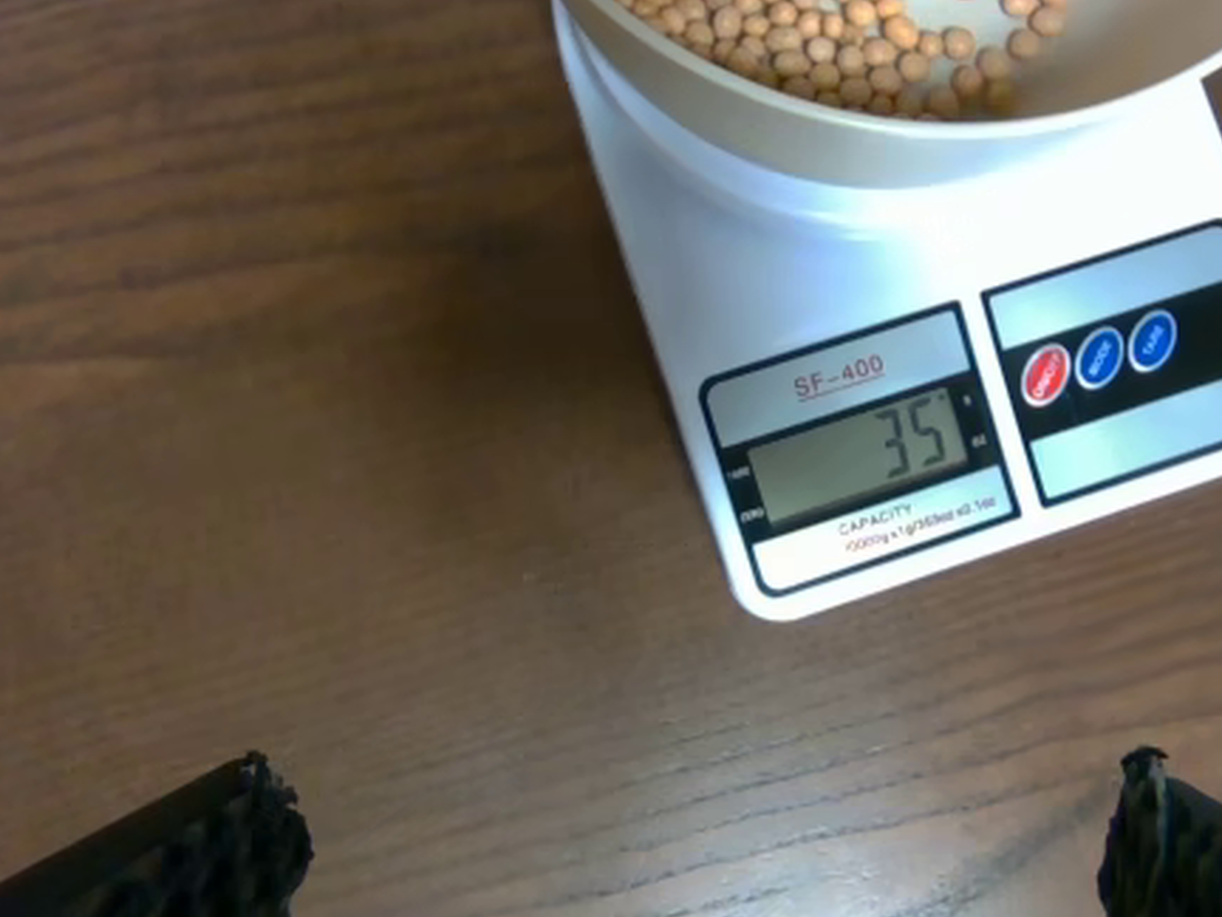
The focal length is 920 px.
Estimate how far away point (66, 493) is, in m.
0.23
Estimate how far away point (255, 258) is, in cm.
23.9
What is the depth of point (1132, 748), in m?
0.24
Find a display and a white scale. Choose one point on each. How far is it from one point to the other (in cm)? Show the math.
Display: at (889, 445), depth ≈ 22.3 cm
White scale: at (977, 360), depth ≈ 22.4 cm
Offset in the image plane ≈ 3.0 cm
Depth offset = 22.4 − 22.3 = 0.1 cm
Straight-line distance = √(offset in the image plane² + depth offset²) = √(3.0² + 0.1²) = 3.0 cm
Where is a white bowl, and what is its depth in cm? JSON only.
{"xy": [847, 145], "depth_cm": 15.4}
